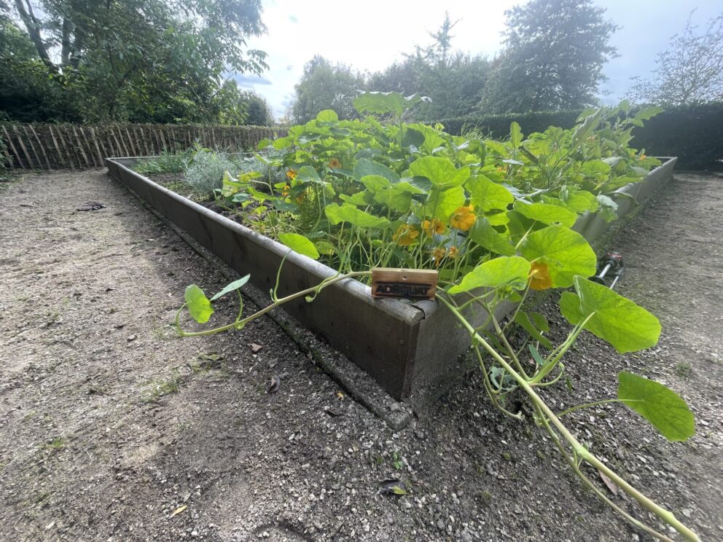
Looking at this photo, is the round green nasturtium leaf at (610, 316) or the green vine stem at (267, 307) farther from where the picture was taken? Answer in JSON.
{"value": "green vine stem"}
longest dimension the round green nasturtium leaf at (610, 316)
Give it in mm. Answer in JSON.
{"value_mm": 136}
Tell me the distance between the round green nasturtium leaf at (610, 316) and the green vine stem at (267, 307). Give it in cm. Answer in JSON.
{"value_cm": 48.9}
